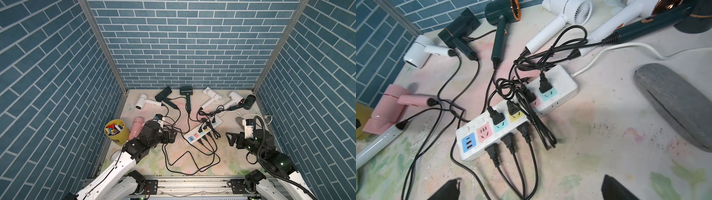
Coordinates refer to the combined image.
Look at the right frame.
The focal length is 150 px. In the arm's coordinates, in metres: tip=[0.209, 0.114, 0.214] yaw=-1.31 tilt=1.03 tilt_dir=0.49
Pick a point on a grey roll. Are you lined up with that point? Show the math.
Grey roll: pixel (684, 104)
Where the gripper would land if lowered vertically: (566, 189)
Gap right in the image: about 0.196 m
Gap up in the image: about 0.108 m
Image right, in the arm's axes = (cos(yaw), sin(yaw)) = (cos(-1.31), sin(-1.31)) = (0.258, -0.966)
Image up, in the arm's axes = (-sin(yaw), cos(yaw)) = (0.966, 0.258)
Move = gap right * image right + gap up * image up = 0.196 * (0.258, -0.966) + 0.108 * (0.966, 0.258) = (0.155, -0.161) m
Goal = tip + move = (0.209, 0.114) + (0.155, -0.161) = (0.364, -0.047) m
Length of the move = sqrt(0.155^2 + (-0.161)^2) = 0.223 m
Lined up (within 0.02 m)? 0.223 >= 0.02, so no
